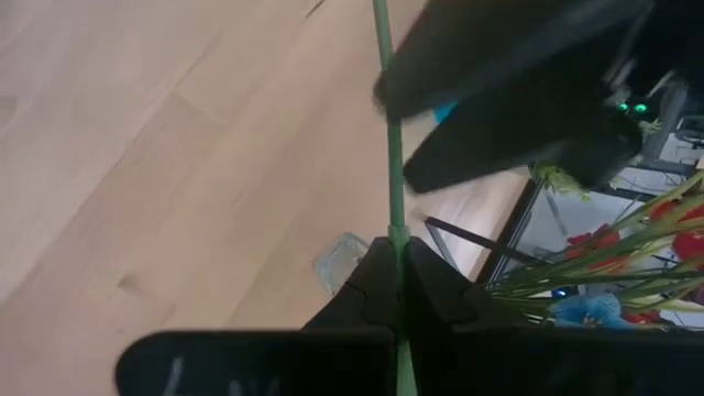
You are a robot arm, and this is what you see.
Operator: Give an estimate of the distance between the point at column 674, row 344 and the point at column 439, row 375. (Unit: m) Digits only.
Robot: 0.034
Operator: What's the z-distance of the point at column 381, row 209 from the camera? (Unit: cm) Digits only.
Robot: 40.2
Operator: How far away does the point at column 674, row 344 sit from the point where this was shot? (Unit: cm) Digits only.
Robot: 3.4
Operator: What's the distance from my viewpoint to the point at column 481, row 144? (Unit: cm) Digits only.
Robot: 12.7
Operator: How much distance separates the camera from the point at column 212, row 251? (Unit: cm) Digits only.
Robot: 27.9
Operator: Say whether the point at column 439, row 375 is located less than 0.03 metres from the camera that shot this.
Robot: No
